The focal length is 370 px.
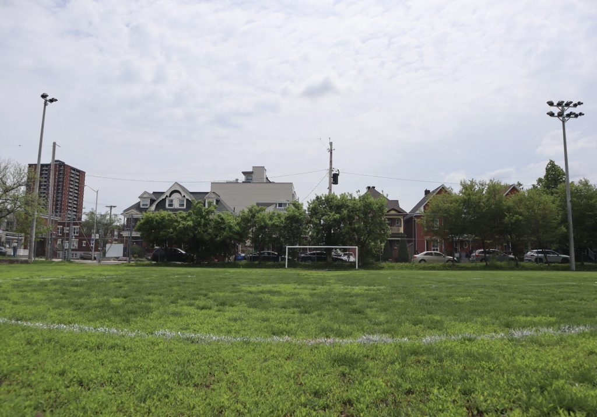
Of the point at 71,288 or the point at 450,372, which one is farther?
the point at 71,288

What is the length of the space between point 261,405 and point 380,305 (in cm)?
495

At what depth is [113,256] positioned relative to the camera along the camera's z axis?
157ft

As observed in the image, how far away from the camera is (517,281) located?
1459 cm

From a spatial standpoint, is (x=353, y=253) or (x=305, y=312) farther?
(x=353, y=253)

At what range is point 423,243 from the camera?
4997 centimetres

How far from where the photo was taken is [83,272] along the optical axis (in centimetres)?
1855

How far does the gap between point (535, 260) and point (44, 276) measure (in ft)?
144

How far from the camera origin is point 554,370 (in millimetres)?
3479

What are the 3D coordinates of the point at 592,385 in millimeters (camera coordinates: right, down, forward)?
(2475, 1494, 3105)

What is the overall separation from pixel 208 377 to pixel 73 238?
7278cm

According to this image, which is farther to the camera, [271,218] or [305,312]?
[271,218]

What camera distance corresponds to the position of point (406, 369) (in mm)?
3631

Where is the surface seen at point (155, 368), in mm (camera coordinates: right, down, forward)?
(-1452, 1620, 3736)

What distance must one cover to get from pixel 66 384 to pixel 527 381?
4.11 meters

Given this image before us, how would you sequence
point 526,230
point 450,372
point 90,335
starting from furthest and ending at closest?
point 526,230 → point 90,335 → point 450,372

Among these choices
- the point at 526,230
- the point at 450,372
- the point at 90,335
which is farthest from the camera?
the point at 526,230

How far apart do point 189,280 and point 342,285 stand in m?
5.57

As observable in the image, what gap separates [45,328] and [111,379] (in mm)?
2583

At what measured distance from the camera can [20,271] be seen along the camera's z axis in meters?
18.0

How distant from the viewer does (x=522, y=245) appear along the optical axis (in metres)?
35.6

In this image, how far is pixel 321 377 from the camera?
3510 millimetres

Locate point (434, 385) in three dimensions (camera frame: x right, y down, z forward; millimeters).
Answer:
(1203, 1566, 3254)
